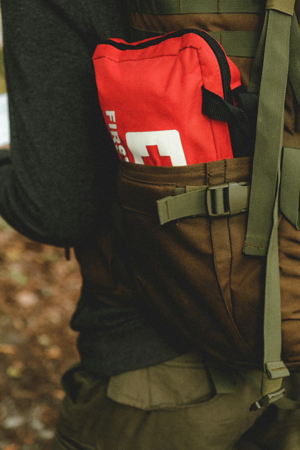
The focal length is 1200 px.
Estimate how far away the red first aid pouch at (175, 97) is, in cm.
129.7
